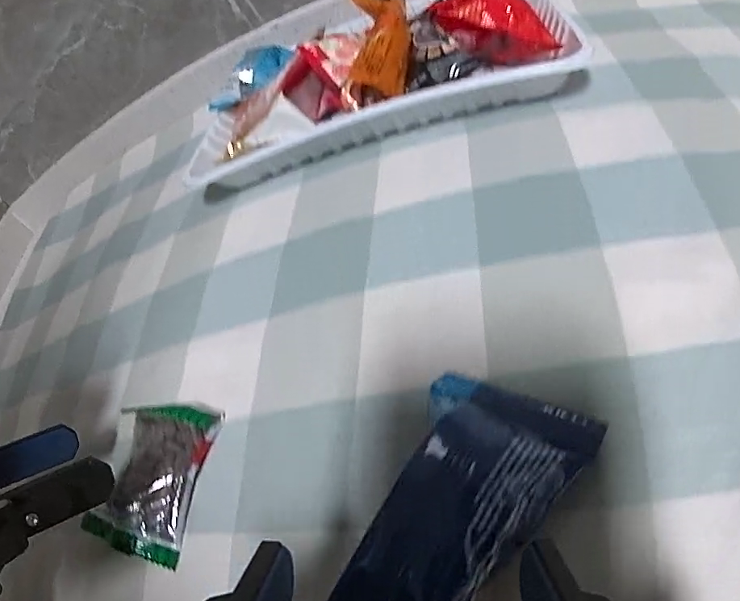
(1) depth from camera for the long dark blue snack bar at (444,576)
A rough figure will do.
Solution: 119 mm
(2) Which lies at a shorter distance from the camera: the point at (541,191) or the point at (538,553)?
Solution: the point at (538,553)
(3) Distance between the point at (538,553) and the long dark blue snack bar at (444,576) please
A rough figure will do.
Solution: 42 mm
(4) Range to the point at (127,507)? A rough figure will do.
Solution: 196 mm
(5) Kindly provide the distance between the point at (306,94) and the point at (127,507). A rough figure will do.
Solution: 276 mm
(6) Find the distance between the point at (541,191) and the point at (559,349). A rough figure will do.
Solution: 92 mm
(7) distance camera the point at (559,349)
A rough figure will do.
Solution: 181 mm
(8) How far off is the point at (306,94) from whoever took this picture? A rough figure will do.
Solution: 315 mm
